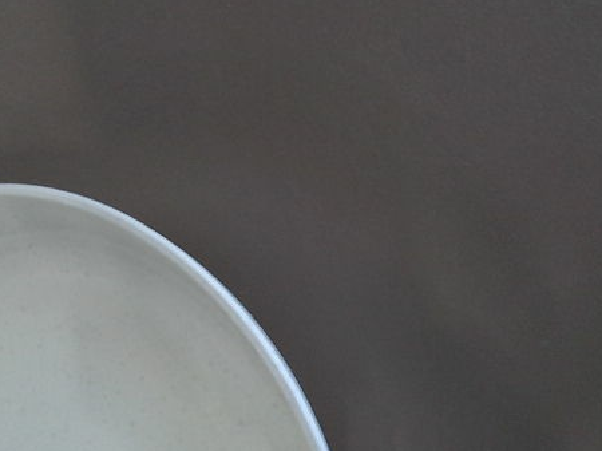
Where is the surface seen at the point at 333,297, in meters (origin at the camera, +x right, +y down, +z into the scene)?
(0.009, 0.020, 0.173)

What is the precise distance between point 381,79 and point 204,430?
109 millimetres

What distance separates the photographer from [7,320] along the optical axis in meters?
0.197

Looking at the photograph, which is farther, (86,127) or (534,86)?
(86,127)

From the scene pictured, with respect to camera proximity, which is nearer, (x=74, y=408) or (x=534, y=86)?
(x=534, y=86)

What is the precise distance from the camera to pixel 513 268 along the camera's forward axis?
157 mm

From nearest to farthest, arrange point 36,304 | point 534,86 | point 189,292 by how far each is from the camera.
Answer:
point 534,86 → point 189,292 → point 36,304

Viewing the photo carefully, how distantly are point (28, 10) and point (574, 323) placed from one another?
18.1cm

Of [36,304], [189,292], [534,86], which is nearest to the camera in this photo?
[534,86]

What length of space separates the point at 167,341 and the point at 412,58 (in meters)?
0.102

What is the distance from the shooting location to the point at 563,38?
0.147 meters

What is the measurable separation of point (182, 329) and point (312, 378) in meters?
0.040

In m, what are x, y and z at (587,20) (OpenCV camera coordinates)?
(0.066, -0.047, 0.145)

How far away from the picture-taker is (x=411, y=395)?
0.556 feet

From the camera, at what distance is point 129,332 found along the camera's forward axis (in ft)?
0.591

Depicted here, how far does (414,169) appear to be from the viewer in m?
0.162

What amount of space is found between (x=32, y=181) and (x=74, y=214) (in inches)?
1.57

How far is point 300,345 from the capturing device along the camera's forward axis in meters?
0.178

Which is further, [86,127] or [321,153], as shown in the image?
[86,127]

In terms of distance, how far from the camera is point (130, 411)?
18.3 centimetres

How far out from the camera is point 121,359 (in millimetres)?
182

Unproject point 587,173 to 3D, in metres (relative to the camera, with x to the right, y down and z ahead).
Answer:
(0.069, -0.012, 0.149)

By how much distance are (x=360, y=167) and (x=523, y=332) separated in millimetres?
60
